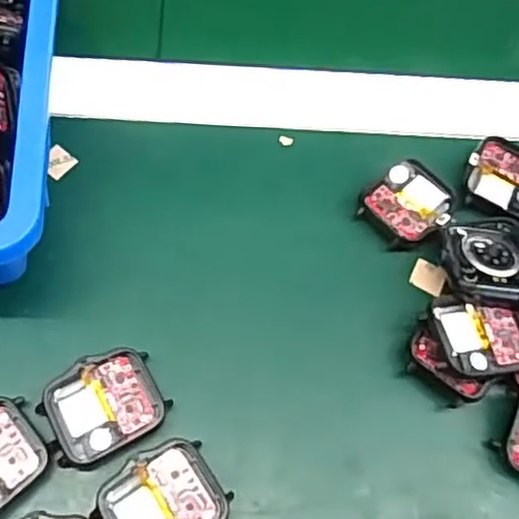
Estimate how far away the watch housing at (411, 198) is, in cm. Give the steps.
Edge pixels: (449, 188), (390, 249)
True span ≈ 4.2 cm
Span in pixels = √((449 − 390)² + (249 − 188)²) = 85 px
Focal length ≈ 650 px
Depth = focal length × true span ÷ span in pixels = 650 × 4.2 ÷ 85 = 32.1 cm
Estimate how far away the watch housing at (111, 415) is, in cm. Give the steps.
Edge pixels: (35, 412), (148, 354)
True span ≈ 5.2 cm
Span in pixels = √((148 − 35)² + (412 − 354)²) = 127 px
Depth = focal length × true span ÷ span in pixels = 650 × 5.2 ÷ 127 = 26.6 cm
